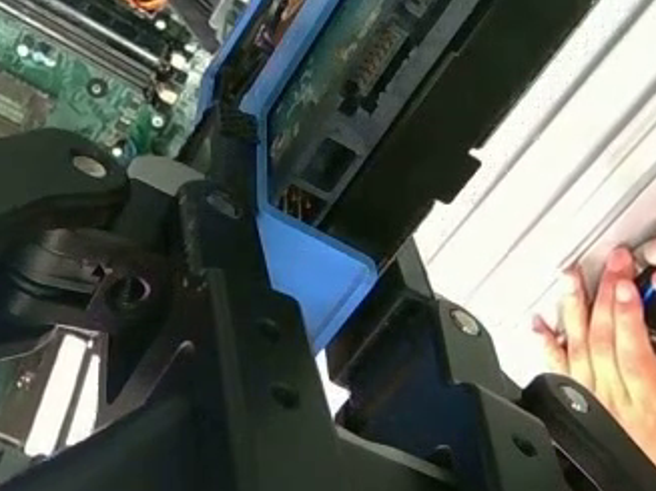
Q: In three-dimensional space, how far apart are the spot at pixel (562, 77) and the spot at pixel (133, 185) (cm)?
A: 40.5cm.
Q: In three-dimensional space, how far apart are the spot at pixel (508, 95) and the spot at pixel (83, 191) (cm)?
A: 6.3cm.
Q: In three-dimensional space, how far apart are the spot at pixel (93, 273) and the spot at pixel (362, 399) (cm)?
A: 4.8cm.
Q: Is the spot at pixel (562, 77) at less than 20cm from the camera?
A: No.
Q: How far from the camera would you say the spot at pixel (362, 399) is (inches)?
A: 5.1in.
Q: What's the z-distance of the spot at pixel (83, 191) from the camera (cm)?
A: 10.6cm.
